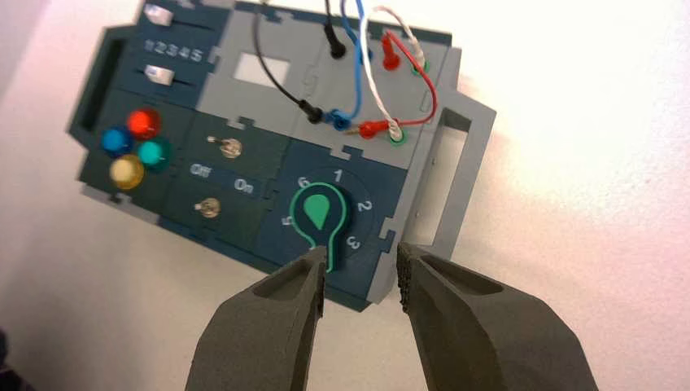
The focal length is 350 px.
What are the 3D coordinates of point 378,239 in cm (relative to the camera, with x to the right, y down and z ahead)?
(2.6, 3.3, 25.3)

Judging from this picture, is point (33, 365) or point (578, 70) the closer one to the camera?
point (578, 70)

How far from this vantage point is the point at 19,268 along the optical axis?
1.517ft

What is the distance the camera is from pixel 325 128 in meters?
0.276

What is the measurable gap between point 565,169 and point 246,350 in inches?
12.74

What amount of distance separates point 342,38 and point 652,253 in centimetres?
30.7

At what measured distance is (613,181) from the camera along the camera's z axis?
0.293 m

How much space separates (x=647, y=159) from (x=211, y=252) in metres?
0.424

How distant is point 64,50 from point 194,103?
0.344 meters

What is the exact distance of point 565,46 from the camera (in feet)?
1.040

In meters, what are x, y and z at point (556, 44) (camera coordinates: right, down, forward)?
(0.198, -0.139, 0.319)

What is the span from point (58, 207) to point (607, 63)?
0.647 metres

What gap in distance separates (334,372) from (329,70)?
10.97 inches

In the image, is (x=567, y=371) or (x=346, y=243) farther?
(x=346, y=243)

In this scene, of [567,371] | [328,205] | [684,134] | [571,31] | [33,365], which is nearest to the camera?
[567,371]

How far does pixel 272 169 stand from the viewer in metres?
0.283

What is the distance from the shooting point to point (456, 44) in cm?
34.4

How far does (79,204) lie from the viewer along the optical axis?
44.6 centimetres

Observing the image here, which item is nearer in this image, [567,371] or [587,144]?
[567,371]

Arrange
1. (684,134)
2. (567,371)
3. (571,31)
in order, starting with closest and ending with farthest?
(567,371) < (684,134) < (571,31)

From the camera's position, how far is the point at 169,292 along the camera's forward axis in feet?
1.284

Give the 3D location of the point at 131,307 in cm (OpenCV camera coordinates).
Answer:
(-24.9, 13.4, 40.4)

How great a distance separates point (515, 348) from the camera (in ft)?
0.231
